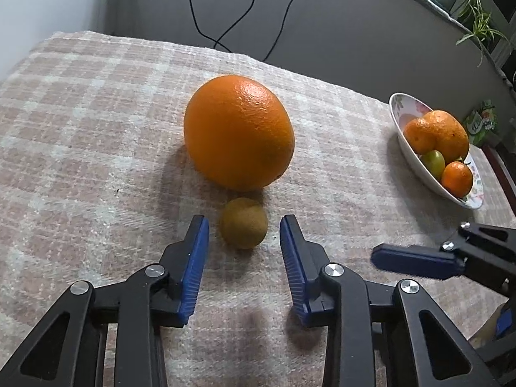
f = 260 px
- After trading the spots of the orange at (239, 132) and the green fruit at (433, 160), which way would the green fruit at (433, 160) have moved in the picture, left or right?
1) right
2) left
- 2)
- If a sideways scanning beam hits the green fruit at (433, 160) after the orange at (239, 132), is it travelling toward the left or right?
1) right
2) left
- 1)
